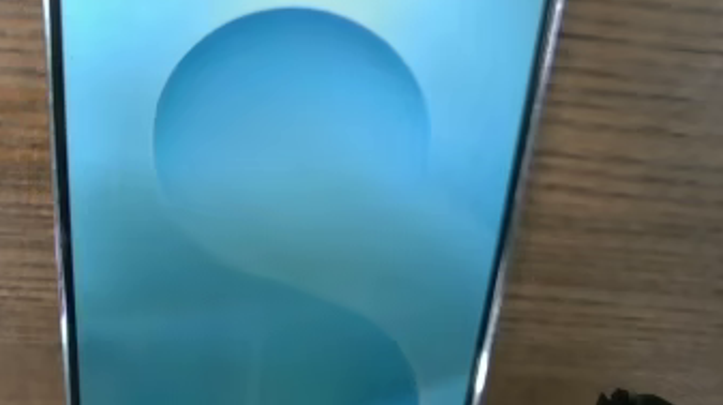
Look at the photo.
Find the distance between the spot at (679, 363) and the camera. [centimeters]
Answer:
It's roughly 13.7 cm from the lens.
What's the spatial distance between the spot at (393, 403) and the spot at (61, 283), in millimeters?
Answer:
Straight line: 60 mm.
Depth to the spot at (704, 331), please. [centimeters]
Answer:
It's 13.5 cm away.
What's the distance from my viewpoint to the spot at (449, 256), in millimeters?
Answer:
Roughly 112 mm.
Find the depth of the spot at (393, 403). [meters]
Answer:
The depth is 0.124 m.
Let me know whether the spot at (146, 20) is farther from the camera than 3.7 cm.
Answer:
yep
